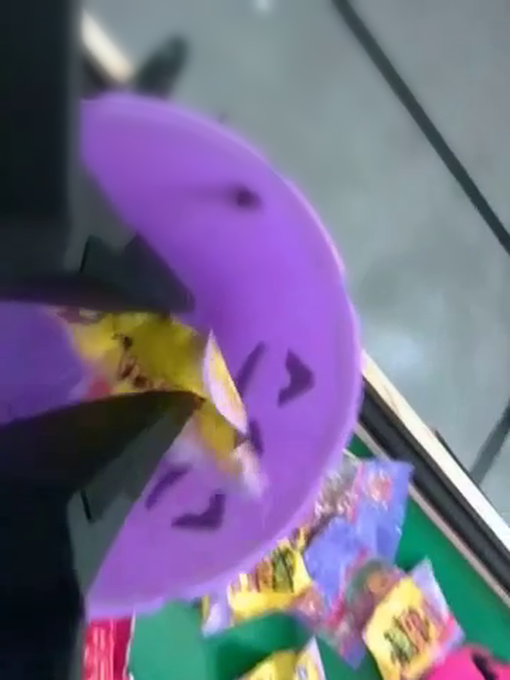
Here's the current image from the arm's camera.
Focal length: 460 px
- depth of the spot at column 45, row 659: 4 cm
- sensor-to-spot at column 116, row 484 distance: 7 cm
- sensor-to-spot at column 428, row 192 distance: 158 cm
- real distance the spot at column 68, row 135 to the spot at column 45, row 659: 4 cm
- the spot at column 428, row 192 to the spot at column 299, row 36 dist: 67 cm
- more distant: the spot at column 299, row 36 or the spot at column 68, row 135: the spot at column 299, row 36
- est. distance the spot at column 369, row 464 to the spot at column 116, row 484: 28 cm
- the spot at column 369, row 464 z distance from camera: 33 cm
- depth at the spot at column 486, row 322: 165 cm
